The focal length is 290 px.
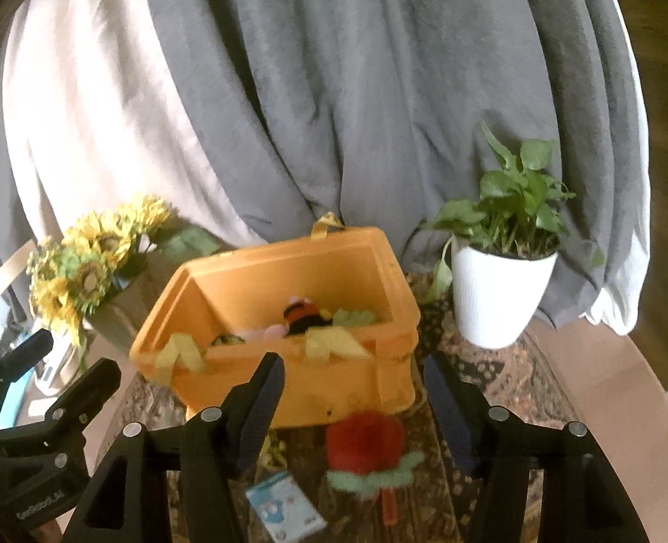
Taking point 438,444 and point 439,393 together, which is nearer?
point 439,393

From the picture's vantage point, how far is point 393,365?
241 mm

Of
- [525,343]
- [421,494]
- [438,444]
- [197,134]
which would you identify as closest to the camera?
[421,494]

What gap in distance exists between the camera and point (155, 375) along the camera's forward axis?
0.766ft

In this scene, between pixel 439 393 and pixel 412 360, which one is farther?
pixel 412 360

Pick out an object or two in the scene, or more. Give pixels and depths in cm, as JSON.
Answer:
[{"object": "white ribbed pot", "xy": [500, 296], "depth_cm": 28.5}, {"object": "orange bin", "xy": [350, 380], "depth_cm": 26.9}, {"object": "red plush", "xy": [365, 441], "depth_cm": 22.1}]

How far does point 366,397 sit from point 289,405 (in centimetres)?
8.6

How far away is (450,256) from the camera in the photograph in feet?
1.06

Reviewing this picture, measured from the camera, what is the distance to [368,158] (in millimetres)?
339

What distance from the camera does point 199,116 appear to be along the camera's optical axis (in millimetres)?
336

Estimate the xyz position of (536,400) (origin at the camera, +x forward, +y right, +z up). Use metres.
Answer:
(0.260, 0.241, -0.155)

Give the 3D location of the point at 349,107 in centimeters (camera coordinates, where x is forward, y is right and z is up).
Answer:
(29.9, 1.6, 19.1)

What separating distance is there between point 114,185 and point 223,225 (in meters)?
0.23

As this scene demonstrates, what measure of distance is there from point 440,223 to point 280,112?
24.7 centimetres

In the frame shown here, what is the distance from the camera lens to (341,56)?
10.54 inches

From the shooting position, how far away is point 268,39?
267mm

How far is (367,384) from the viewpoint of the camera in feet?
0.91

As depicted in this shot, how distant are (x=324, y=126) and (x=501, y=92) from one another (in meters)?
0.24
